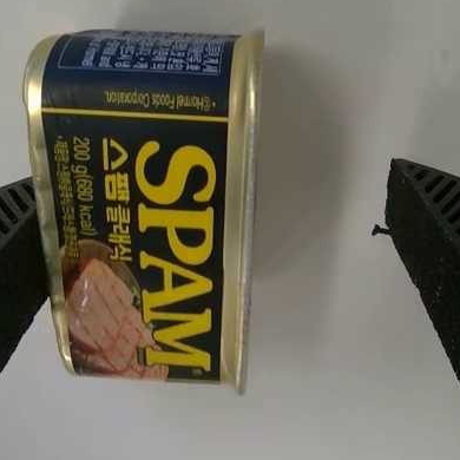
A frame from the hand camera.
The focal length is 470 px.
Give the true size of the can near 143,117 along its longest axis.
91 millimeters
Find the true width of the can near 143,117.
50 millimeters
